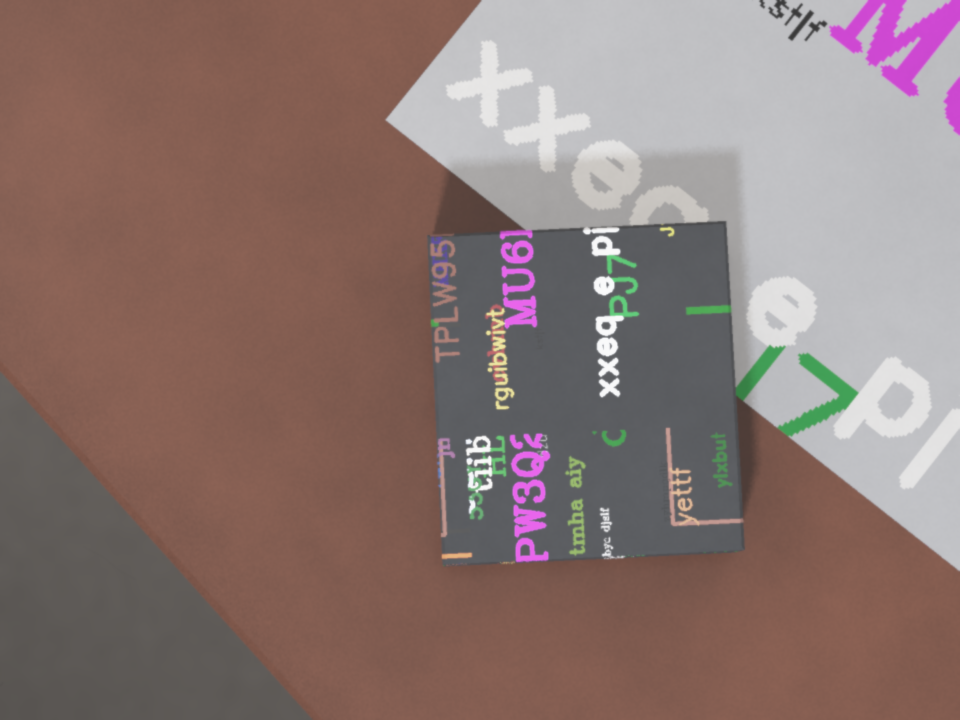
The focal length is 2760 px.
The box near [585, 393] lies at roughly 67.0 centimeters from the camera.
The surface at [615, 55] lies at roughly 70.8 centimeters from the camera.
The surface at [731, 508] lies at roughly 66.8 centimeters from the camera.
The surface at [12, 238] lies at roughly 70.4 centimeters from the camera.
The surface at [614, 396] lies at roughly 67.0 centimeters from the camera.
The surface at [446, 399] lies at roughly 67.0 centimeters from the camera.
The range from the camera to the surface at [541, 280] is 67.3 centimeters.
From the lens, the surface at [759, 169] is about 70.6 centimeters away.
